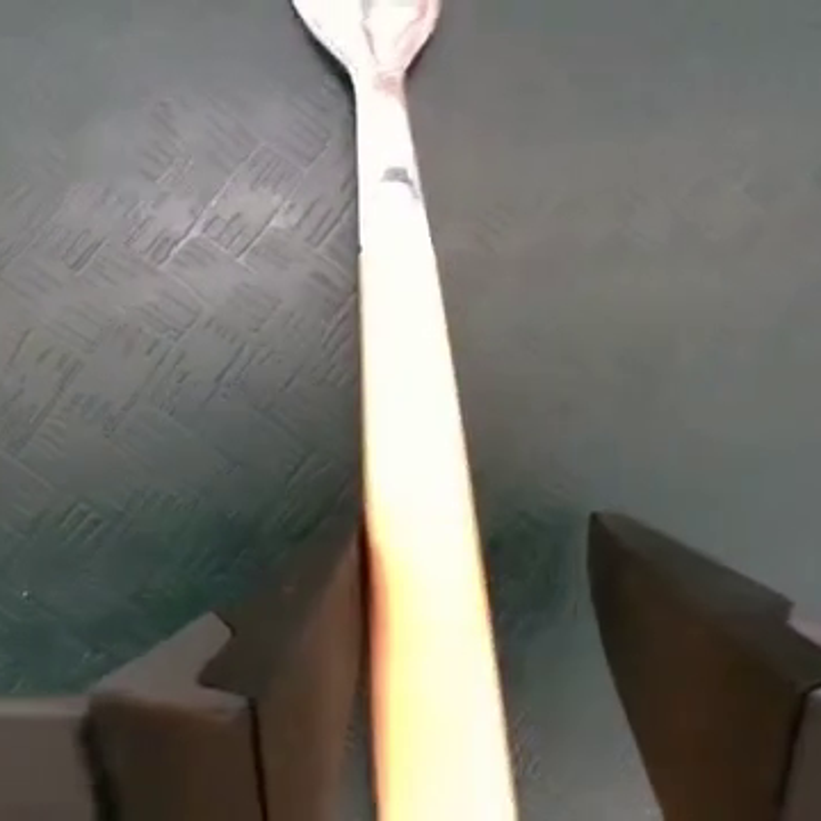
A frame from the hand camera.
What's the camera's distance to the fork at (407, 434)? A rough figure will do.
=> Approx. 10cm.
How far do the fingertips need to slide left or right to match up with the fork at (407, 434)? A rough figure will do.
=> Left 1cm.
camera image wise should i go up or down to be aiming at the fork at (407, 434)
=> Up.
